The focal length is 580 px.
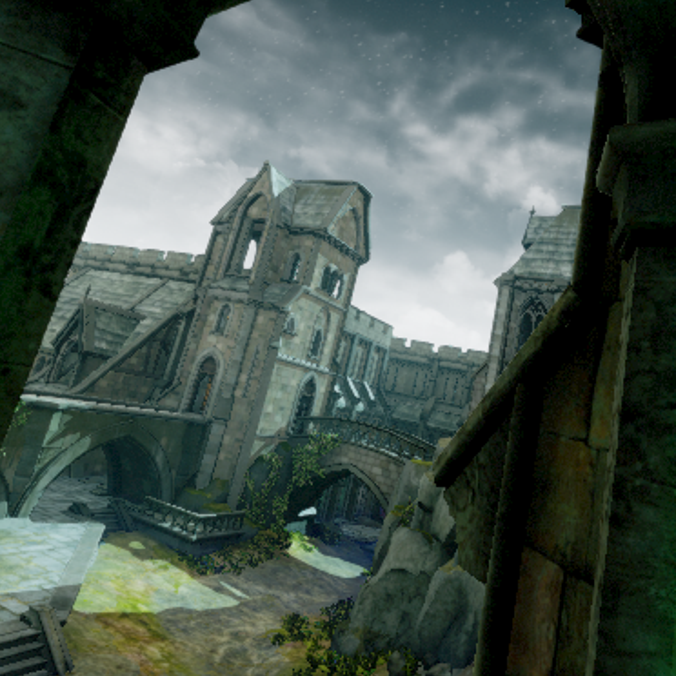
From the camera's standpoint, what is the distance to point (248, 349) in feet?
123

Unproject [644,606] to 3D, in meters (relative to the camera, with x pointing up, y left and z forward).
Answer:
(-0.48, -0.56, 1.10)

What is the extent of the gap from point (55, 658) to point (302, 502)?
74.0 feet

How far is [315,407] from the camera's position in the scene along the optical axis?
41.1 metres

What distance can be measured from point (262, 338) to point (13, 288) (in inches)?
1440

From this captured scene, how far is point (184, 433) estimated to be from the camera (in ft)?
114

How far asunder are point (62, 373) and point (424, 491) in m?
26.9

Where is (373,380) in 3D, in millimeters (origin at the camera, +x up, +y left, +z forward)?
(-3504, -3439, 53841)

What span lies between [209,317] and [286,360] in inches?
241

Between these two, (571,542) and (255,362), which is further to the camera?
(255,362)

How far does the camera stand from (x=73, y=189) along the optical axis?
35.2 inches

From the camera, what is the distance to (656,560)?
110 cm

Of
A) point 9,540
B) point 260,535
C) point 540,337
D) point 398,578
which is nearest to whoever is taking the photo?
point 540,337

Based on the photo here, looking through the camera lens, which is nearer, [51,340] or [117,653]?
[117,653]

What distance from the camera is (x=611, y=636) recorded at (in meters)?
1.13

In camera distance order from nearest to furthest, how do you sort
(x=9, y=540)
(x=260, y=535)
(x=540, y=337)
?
(x=540, y=337) < (x=9, y=540) < (x=260, y=535)

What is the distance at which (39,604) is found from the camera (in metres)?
19.1

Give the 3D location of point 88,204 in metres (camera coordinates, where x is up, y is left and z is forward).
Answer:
(0.21, 0.38, 0.93)

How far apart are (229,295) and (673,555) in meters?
38.0

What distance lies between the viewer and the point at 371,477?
3551cm

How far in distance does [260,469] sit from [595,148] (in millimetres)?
35396

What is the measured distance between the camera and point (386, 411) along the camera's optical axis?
53.8 meters

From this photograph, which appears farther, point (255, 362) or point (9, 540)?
point (255, 362)
